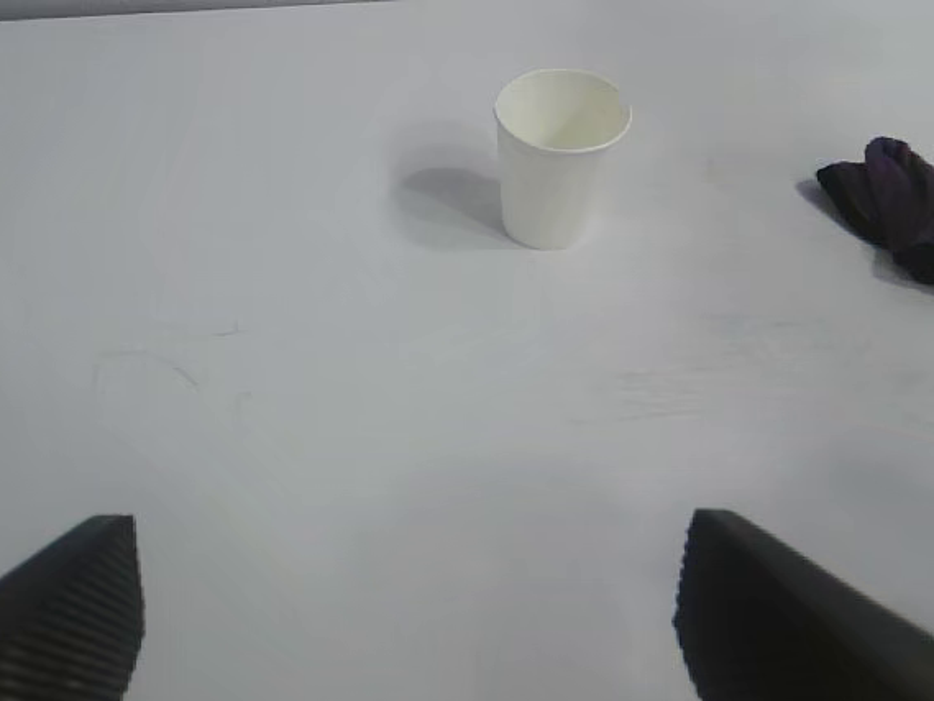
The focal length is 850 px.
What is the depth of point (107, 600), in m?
0.110
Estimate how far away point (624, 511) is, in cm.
40.6
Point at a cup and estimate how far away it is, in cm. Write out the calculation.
Location: (560, 115)
Edge pixels: (509, 236), (581, 70)
Size in the image = sqrt((581 - 509)**2 + (236 - 70)**2) = 181 px
Actual size ~ 9.9 cm
Distance = focal length * actual size / size in the image = 850 * 9.9 / 181 = 46.5 cm
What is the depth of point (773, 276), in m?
0.491
